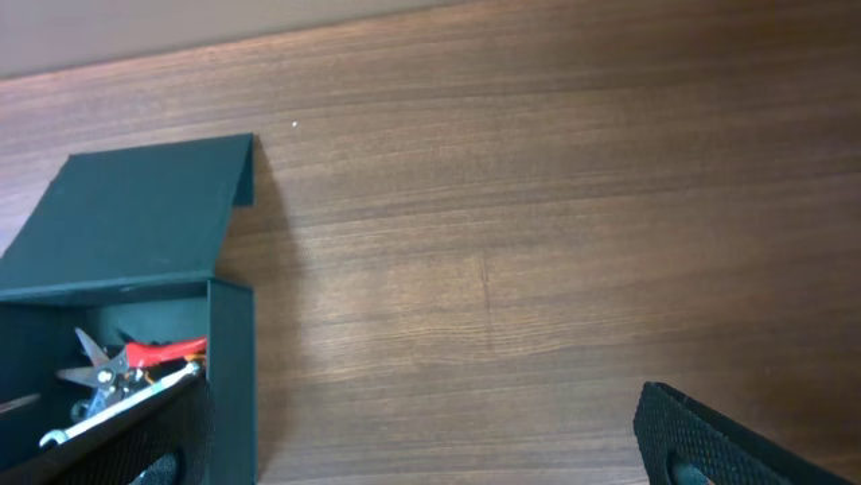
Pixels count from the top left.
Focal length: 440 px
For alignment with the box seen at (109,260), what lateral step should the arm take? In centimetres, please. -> 27.0 centimetres to the left.
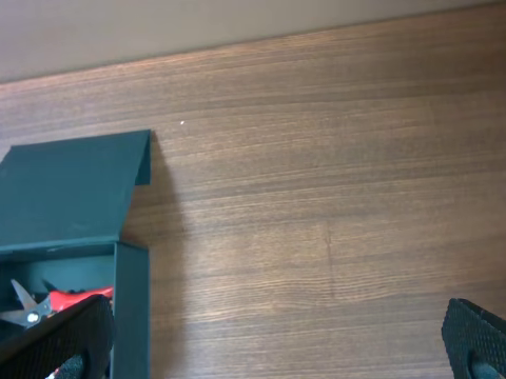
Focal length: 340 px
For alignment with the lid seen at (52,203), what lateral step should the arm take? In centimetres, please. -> 26.8 centimetres to the left.
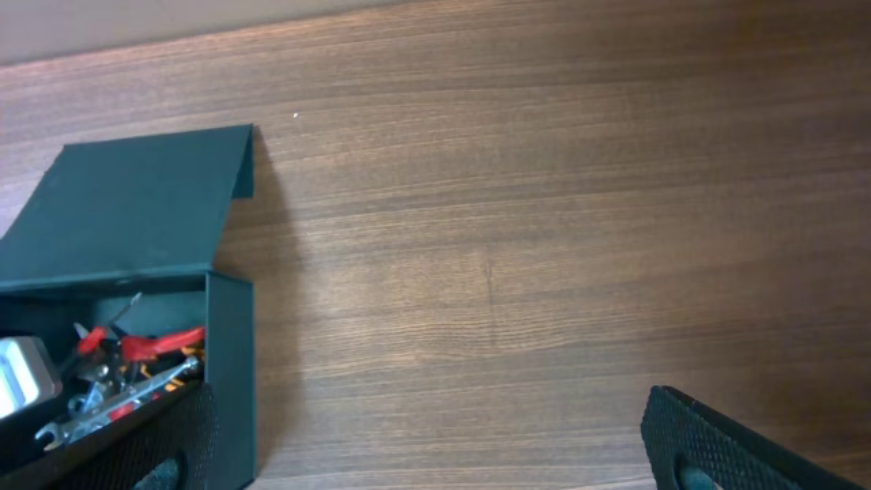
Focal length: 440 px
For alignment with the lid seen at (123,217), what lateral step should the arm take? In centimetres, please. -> 27.5 centimetres to the left.
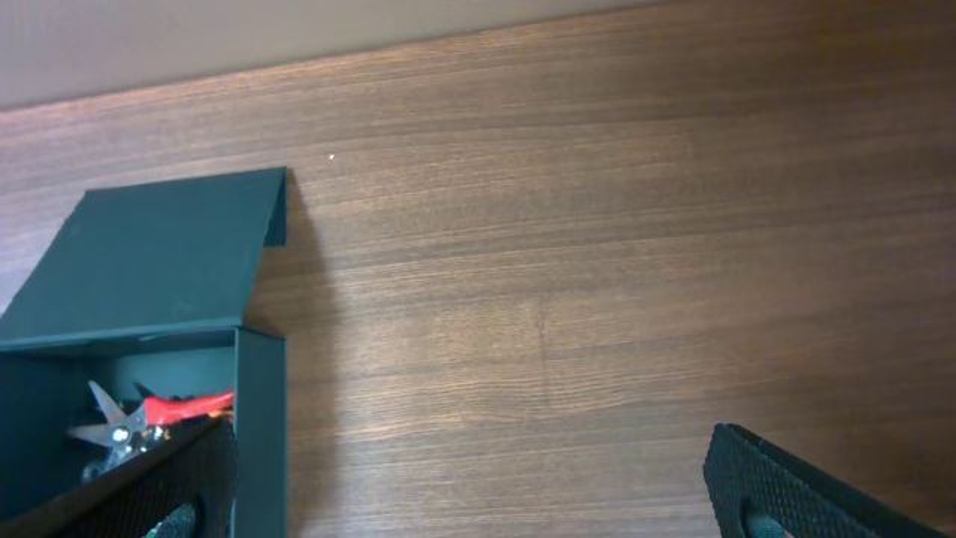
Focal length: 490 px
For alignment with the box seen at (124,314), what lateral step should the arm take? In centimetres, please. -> 26.8 centimetres to the left.
